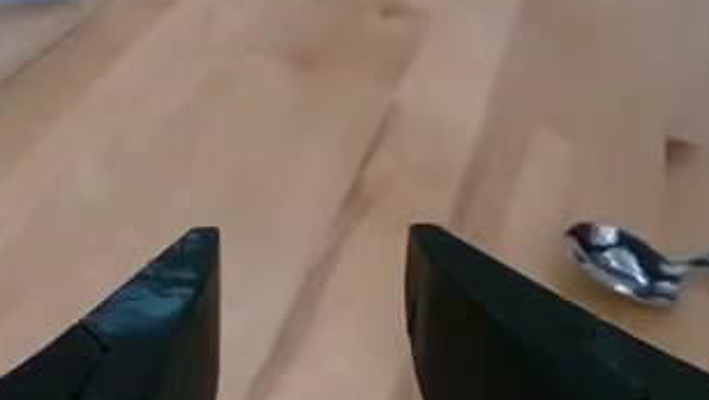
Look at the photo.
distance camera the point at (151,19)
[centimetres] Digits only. 42.0
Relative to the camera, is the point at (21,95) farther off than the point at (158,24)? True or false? False
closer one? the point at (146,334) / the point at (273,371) point at (146,334)
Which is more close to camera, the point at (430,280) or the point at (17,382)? point at (17,382)
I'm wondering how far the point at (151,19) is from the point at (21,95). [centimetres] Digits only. 9.7
